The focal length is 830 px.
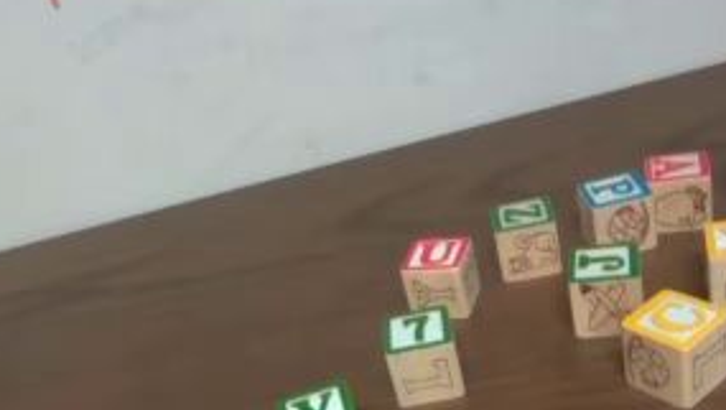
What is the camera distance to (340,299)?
1.485ft

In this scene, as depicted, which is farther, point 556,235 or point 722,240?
point 556,235

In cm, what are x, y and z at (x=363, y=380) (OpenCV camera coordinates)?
(-0.1, 8.3, 38.5)

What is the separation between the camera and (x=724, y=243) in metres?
0.361

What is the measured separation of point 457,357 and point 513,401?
0.139ft

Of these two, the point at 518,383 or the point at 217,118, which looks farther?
the point at 217,118

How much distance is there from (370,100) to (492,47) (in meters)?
0.091

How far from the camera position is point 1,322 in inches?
21.04

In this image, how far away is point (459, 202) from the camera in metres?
0.518

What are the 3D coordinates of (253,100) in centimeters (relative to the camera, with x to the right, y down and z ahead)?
(-8.0, -7.4, 60.2)

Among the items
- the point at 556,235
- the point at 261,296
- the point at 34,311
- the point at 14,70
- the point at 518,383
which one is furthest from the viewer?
the point at 14,70

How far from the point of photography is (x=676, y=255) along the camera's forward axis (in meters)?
0.414

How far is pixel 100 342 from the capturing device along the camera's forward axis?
477mm

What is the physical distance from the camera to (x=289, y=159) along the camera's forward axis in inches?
24.52

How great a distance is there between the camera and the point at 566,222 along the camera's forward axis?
1.526 feet

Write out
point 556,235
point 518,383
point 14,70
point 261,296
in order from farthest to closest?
1. point 14,70
2. point 261,296
3. point 556,235
4. point 518,383

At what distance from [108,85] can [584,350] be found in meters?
0.389

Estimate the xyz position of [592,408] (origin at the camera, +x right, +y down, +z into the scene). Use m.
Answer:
(0.091, 0.082, 0.334)

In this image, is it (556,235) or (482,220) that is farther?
(482,220)

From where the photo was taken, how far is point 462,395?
1.173 ft

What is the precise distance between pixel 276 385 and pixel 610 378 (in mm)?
153

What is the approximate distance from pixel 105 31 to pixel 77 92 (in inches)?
1.99

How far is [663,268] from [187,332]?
0.253 m
